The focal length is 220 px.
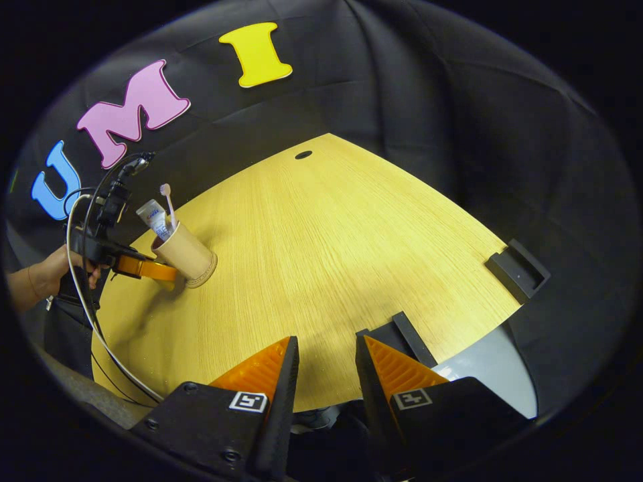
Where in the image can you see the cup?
[185, 253]

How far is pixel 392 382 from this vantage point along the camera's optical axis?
0.258 ft

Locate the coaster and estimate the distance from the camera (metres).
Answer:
(208, 272), 0.333 metres

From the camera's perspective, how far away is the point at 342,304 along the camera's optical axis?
21.7 cm

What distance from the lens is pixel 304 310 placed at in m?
0.227

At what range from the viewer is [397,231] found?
0.258m

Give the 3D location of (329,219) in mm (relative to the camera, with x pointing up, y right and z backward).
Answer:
(37, 12, -325)

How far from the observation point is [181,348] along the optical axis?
237 mm

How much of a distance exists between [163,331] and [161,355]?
5.2 cm

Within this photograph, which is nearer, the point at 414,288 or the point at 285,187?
the point at 414,288

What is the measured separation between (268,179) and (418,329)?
500 millimetres

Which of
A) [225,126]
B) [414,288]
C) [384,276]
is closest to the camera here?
[414,288]

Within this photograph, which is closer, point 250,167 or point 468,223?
point 468,223

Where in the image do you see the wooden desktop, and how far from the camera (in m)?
(321, 254), 0.278 m

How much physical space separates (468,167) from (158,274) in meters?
0.704

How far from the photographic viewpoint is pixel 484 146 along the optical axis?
33.8cm

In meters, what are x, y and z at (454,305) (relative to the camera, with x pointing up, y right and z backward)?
(-0.068, 0.126, -0.168)

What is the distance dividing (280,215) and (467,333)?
0.347 metres

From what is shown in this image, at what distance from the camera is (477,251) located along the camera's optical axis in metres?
0.194

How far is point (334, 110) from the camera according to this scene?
583 mm
